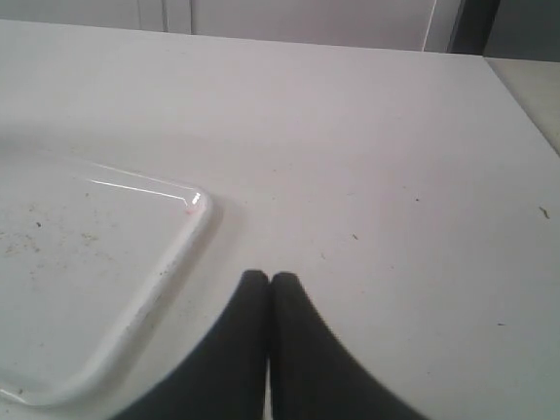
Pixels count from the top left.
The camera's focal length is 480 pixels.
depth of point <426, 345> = 11.9 inches
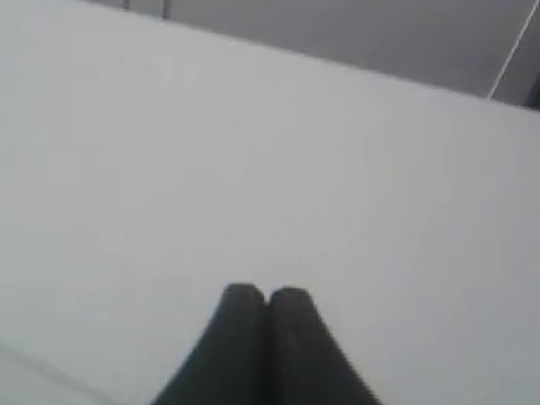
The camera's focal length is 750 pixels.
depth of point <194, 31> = 27.1 inches
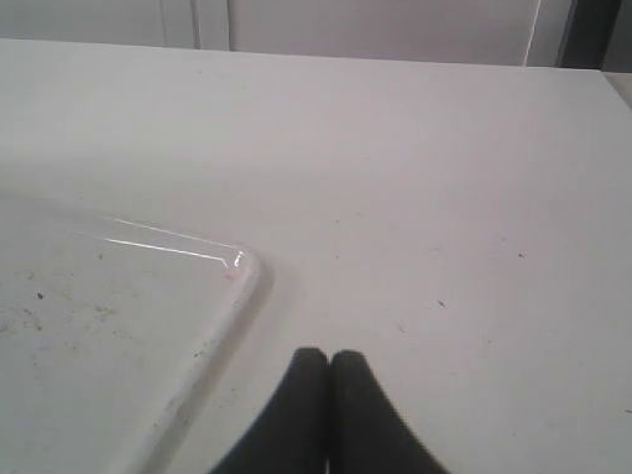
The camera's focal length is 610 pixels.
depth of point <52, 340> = 13.3 inches
